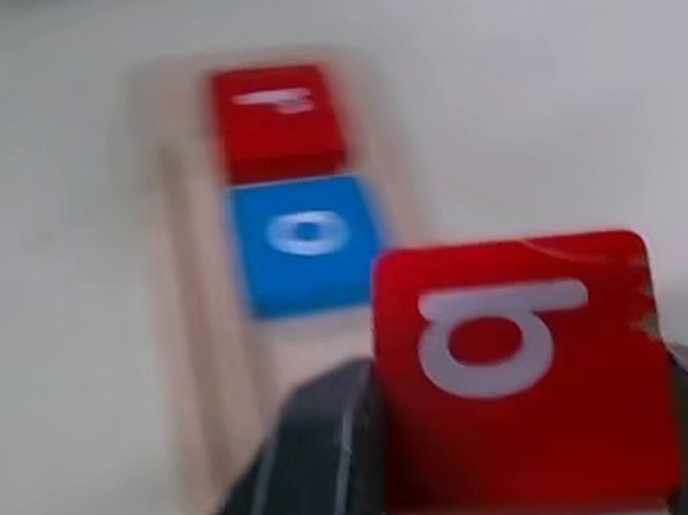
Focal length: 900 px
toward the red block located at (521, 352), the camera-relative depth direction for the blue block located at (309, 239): closer
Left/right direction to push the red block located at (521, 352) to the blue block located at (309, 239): left.
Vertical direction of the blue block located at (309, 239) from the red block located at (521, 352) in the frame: up
